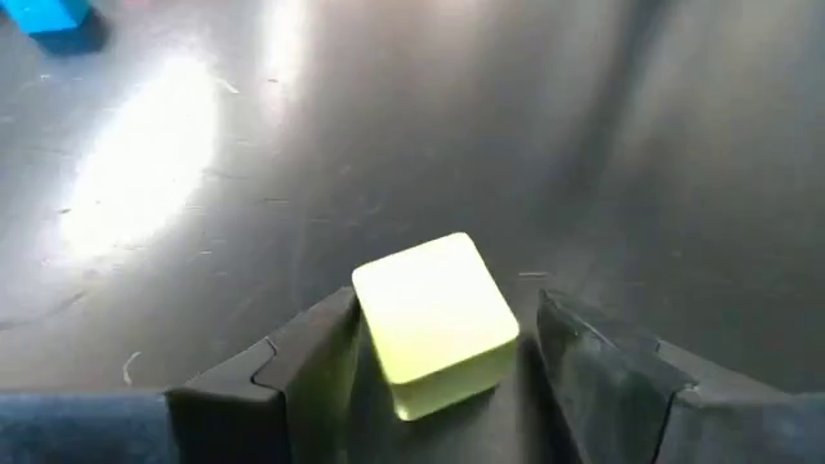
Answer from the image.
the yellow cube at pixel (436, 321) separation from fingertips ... 1.6 centimeters
